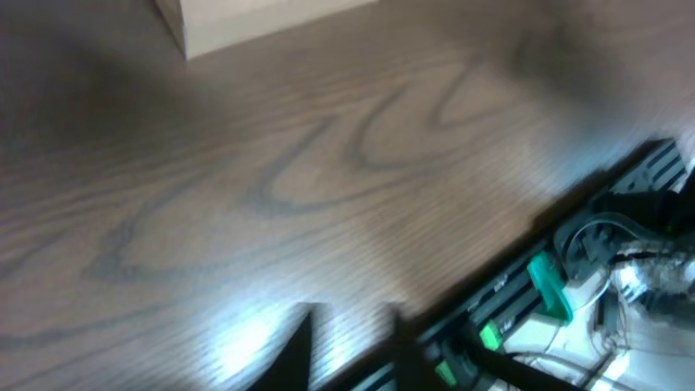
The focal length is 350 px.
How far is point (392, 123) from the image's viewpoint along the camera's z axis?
339 mm

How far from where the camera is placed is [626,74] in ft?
1.61

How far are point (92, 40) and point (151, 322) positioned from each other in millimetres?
205

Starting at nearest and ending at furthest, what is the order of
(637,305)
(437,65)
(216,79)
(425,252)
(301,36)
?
(216,79), (301,36), (425,252), (437,65), (637,305)

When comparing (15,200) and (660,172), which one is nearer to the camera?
(15,200)

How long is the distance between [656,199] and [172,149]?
0.46m

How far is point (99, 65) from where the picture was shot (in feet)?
0.82

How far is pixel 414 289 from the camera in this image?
33.3 cm

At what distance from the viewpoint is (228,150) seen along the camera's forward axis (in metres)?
0.28

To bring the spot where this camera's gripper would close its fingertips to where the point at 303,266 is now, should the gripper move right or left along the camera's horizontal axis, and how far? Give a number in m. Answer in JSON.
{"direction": "left", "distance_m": 0.038}

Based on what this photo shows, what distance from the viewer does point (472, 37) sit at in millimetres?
388

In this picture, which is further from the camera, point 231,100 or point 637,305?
point 637,305

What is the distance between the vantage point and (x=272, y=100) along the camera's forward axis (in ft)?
0.97

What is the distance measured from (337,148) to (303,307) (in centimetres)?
14.0

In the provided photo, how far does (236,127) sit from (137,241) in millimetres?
111

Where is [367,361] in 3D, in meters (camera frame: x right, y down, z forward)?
(0.015, 0.145, 0.309)

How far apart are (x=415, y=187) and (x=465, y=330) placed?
0.14 m

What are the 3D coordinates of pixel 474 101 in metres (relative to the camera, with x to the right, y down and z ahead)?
(0.134, -0.103, 0.380)

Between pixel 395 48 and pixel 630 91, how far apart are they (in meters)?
0.38

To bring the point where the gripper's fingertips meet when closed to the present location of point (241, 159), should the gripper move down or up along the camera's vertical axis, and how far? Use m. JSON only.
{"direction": "up", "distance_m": 0.064}

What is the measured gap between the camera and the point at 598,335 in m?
0.42

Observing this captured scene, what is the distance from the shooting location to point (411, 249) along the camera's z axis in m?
0.34

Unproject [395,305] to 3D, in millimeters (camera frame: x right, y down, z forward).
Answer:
(42, 100, 324)

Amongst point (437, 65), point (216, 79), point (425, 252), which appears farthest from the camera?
point (437, 65)

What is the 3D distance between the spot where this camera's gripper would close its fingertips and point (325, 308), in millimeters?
213

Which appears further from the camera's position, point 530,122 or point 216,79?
point 530,122

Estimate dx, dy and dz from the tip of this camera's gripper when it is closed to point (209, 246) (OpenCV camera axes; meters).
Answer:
(-0.106, 0.004, 0.172)
